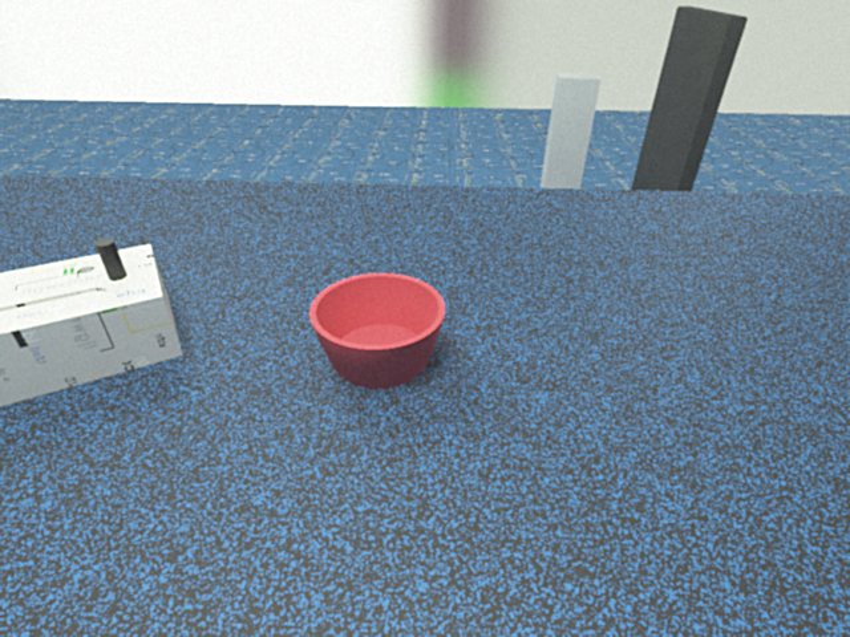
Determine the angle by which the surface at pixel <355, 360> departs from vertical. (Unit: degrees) 12
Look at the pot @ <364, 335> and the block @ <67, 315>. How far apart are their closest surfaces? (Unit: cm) 11.3
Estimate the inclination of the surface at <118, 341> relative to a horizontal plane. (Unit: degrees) 90
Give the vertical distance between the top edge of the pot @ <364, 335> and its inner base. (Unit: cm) 4.4
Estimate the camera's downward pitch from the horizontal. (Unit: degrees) 35
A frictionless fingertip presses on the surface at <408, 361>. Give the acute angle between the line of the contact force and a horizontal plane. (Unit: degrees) 14
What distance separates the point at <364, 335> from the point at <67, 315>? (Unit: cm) 21.9
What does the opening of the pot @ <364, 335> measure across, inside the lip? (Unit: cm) 9.6
